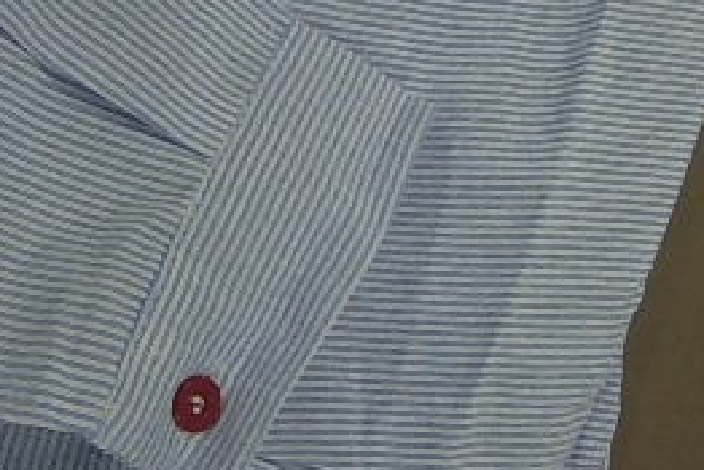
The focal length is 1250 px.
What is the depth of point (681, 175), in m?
0.348
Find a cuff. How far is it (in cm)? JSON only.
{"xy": [283, 229], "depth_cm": 31.2}
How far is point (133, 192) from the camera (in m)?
0.303
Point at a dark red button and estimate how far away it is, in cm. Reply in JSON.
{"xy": [200, 396], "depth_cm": 29.1}
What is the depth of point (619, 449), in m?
0.352
